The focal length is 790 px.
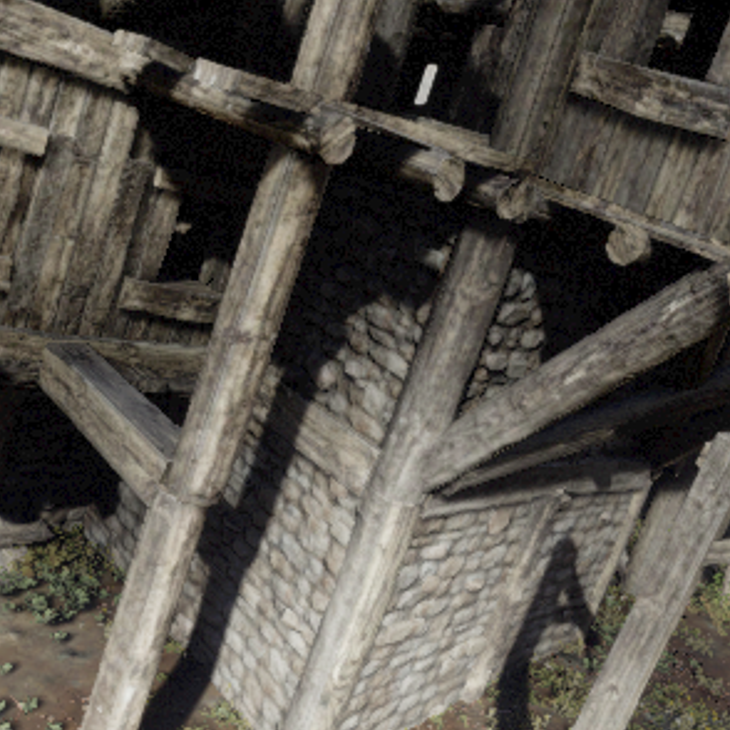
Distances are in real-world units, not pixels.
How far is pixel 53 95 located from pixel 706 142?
16.5ft

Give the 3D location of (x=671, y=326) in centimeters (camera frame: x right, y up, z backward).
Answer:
(216, 27, -566)

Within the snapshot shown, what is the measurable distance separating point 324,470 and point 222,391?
2472mm

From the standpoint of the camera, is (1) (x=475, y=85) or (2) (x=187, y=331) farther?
(1) (x=475, y=85)

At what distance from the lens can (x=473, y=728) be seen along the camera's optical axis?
363 inches

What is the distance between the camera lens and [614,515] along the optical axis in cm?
1059

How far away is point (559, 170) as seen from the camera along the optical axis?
21.1 feet

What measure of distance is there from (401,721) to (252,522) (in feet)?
9.02

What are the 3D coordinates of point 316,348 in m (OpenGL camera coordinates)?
(-0.50, 0.16, -8.06)

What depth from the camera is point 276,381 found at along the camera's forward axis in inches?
328

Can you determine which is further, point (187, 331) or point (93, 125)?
point (187, 331)

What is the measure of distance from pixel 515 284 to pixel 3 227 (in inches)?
175

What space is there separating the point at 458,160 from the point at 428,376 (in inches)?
81.9

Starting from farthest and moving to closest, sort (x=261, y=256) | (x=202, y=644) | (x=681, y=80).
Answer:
(x=202, y=644)
(x=681, y=80)
(x=261, y=256)

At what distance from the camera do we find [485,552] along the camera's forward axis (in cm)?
866

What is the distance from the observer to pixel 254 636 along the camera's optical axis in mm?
8432

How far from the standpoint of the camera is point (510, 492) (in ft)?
27.5

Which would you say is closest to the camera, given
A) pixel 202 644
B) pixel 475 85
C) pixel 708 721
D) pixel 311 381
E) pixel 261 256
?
pixel 261 256

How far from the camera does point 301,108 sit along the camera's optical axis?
4.83m

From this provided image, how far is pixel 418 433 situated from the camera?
23.2 ft

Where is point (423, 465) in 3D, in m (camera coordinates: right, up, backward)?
(0.52, -0.90, -7.15)

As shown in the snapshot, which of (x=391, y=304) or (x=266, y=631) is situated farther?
(x=266, y=631)

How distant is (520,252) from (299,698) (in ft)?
15.6
